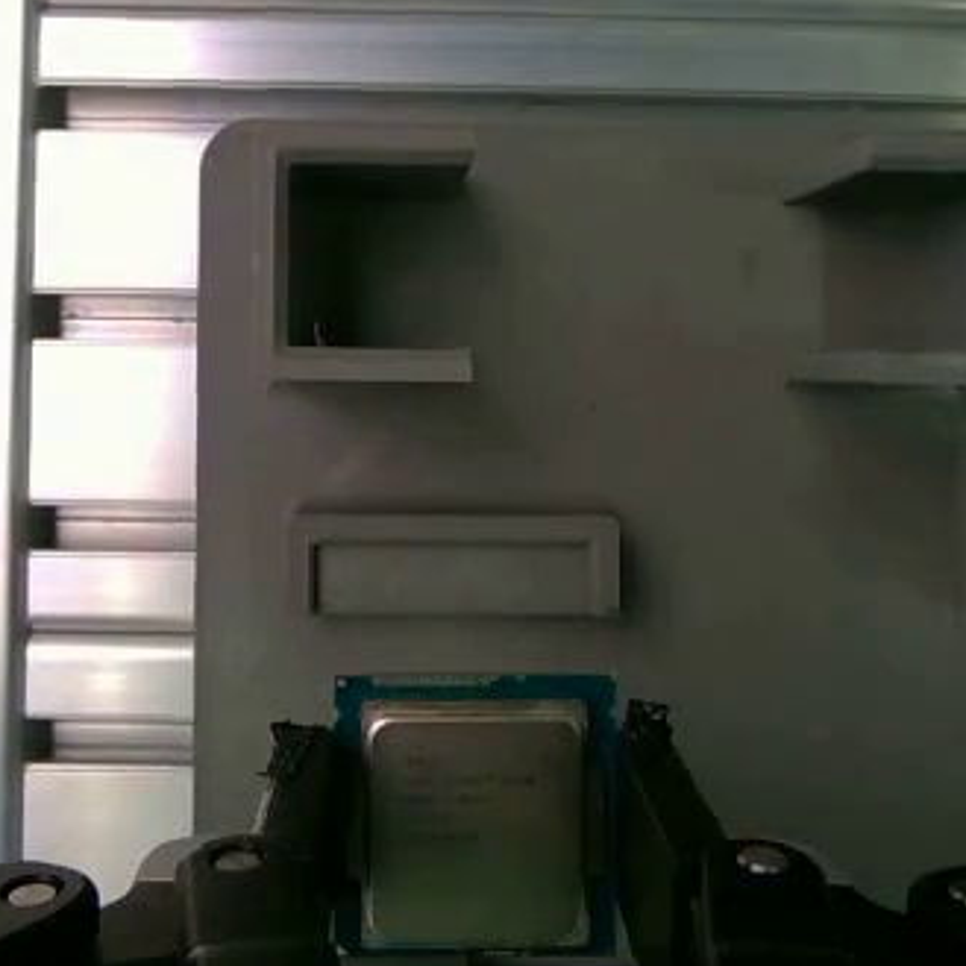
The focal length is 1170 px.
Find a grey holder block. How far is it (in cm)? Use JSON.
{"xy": [946, 233], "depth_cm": 20.5}
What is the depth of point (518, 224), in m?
0.22
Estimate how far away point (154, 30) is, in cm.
22.3
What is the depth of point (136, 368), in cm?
22.0
